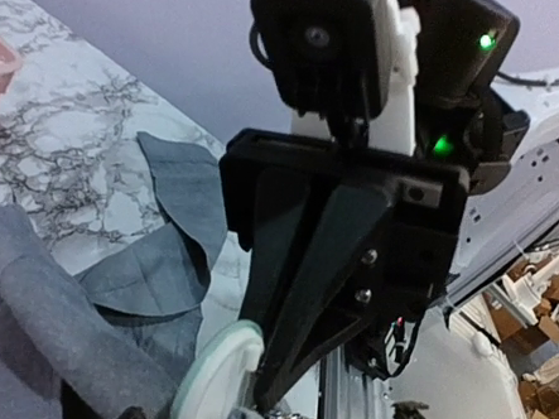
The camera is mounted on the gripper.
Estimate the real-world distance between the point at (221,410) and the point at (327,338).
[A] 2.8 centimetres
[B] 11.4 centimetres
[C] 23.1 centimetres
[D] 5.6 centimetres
D
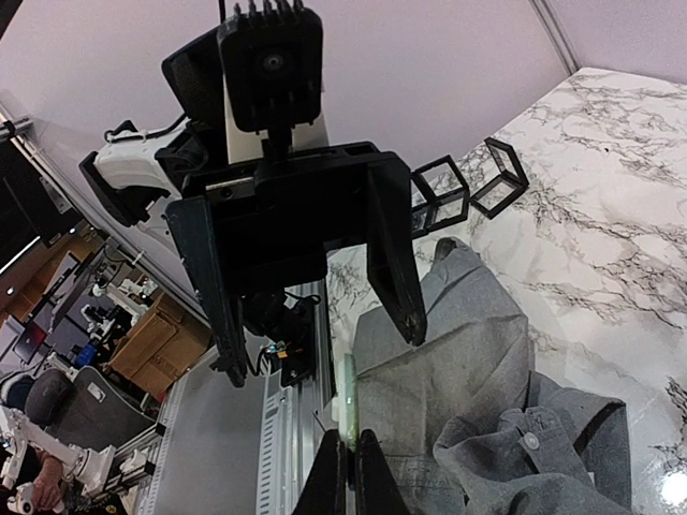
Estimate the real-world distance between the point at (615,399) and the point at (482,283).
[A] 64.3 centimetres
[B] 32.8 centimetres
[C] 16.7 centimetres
C
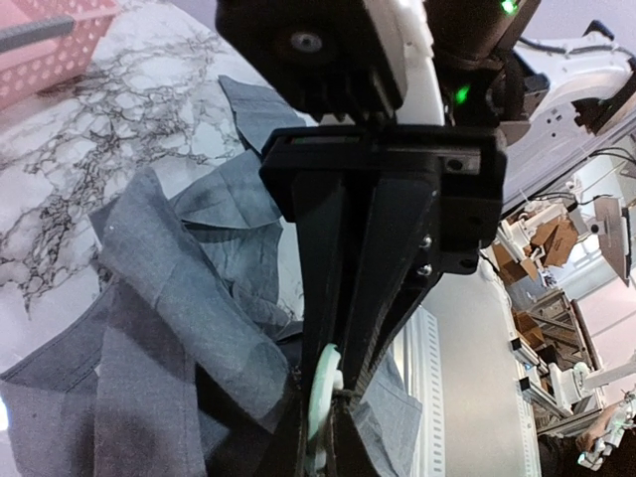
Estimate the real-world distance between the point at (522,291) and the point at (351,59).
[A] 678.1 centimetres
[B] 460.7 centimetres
B
